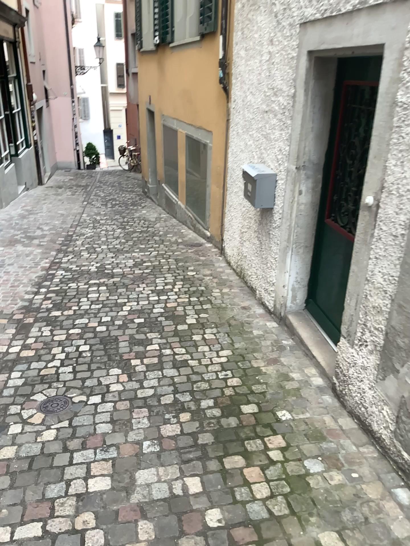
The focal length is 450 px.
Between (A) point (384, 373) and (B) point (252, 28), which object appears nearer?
(A) point (384, 373)

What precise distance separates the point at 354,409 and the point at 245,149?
2.82 m

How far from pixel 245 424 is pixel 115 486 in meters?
0.76

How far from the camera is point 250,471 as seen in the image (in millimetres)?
2105

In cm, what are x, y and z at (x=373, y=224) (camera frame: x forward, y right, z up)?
(218, 81, 21)

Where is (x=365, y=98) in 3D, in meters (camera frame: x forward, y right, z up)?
(2.71, 0.96, 1.01)

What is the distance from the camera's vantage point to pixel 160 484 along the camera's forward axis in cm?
204

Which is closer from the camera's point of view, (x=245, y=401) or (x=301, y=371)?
(x=245, y=401)

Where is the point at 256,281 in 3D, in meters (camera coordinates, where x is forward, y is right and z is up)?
(4.44, 0.51, -0.14)

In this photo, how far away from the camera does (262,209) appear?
148 inches

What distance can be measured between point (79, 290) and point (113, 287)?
33 centimetres

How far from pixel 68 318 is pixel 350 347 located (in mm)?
2409

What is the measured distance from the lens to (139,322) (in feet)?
12.5

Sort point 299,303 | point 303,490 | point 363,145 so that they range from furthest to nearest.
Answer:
1. point 299,303
2. point 363,145
3. point 303,490

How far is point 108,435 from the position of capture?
238 cm

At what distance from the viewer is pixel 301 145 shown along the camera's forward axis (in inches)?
126

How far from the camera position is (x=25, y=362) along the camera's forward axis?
3.11 metres

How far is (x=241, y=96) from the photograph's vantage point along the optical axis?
450 centimetres

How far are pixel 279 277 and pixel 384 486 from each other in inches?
75.5

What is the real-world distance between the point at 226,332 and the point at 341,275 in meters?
1.04

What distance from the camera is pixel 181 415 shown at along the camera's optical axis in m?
2.53

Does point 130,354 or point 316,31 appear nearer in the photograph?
point 316,31

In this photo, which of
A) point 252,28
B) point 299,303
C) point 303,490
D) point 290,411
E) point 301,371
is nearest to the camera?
point 303,490
